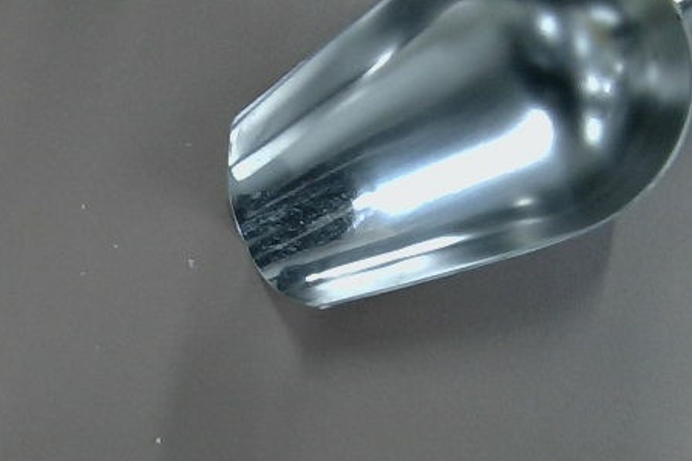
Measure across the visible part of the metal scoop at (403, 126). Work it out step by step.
Real span ≈ 14.6 cm
Endpoints: (229, 175), (691, 47)
Span in pixels = √((691 - 229)² + (175 - 47)²) = 479 px
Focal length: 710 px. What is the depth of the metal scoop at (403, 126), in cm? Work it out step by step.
Depth = focal length · real span / span in pixels = 710 · 14.6 / 479 = 21.6 cm
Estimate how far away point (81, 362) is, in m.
0.25
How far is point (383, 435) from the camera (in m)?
0.24
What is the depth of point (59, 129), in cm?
25.6
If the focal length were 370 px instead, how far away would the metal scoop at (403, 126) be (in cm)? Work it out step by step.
Depth = focal length · real span / span in pixels = 370 · 14.6 / 479 = 11.3 cm
